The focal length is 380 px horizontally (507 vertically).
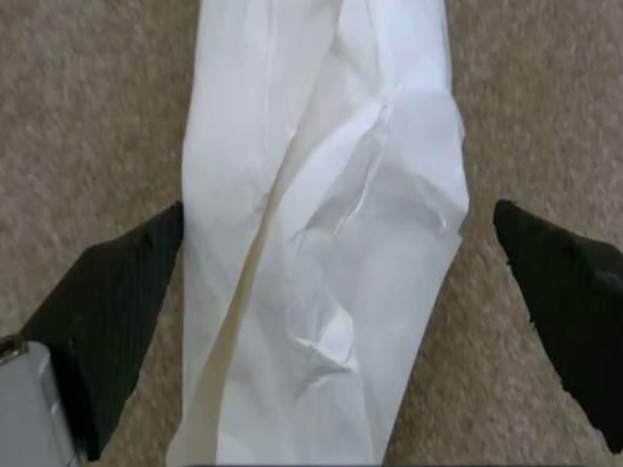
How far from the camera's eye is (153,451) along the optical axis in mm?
145

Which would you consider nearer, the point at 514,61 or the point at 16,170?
the point at 16,170

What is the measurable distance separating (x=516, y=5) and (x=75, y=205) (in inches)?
8.48

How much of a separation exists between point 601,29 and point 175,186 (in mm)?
217

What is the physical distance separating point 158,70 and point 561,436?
0.678 ft

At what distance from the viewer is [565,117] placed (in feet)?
0.599

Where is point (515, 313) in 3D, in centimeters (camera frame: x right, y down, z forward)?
(8.8, 2.6, 16.5)

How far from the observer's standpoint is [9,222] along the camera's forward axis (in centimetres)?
14.7

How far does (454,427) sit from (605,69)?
0.504 feet

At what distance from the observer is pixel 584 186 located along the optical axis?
0.178 m

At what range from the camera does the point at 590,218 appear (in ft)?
0.576

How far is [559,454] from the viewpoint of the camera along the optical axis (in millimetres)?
159

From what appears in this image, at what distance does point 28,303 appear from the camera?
14.4cm

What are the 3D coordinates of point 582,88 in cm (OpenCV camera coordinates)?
(13.4, -5.4, 18.6)

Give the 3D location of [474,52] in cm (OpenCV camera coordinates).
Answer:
(7.9, -6.6, 18.3)

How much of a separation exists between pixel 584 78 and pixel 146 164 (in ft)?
0.686

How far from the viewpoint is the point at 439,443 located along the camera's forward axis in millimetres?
155

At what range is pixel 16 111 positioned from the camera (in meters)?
0.154

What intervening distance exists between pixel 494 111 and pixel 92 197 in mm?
180
